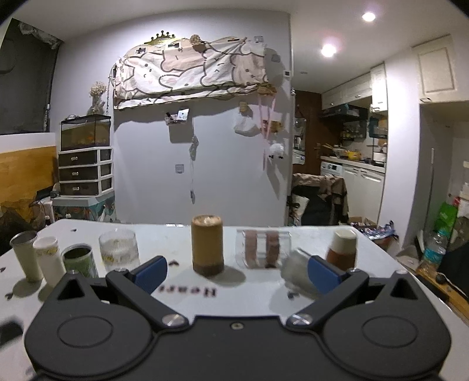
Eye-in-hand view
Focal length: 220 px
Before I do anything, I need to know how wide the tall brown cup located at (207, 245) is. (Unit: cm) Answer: 6.6 centimeters
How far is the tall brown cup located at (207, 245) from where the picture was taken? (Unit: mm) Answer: 436 millimeters
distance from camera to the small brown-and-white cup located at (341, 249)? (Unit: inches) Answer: 16.0 inches
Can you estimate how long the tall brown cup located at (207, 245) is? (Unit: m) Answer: 0.136 meters
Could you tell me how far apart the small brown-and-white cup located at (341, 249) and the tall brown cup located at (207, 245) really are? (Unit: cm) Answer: 27.7 centimeters
